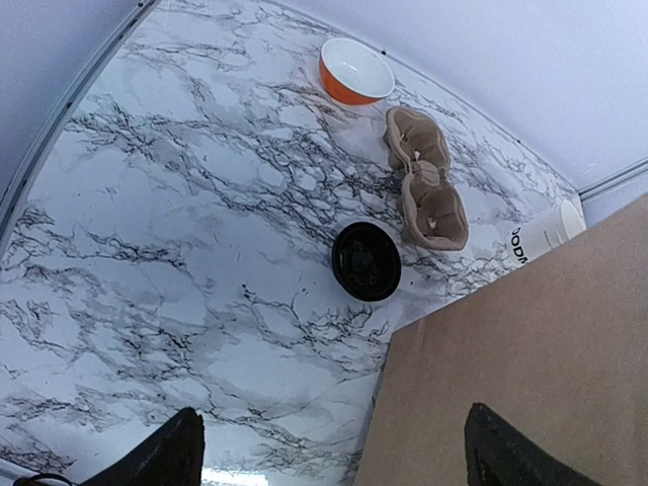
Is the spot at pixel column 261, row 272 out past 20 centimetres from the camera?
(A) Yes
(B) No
(A) Yes
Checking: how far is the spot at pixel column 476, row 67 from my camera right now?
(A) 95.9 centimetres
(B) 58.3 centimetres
(B) 58.3 centimetres
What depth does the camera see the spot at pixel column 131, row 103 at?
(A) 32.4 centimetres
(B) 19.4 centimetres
(A) 32.4 centimetres
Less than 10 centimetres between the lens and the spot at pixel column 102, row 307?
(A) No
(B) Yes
(A) No
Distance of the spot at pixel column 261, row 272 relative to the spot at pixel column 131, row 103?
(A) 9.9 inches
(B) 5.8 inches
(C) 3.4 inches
(A) 9.9 inches
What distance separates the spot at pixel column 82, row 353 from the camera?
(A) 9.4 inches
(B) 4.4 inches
(A) 9.4 inches
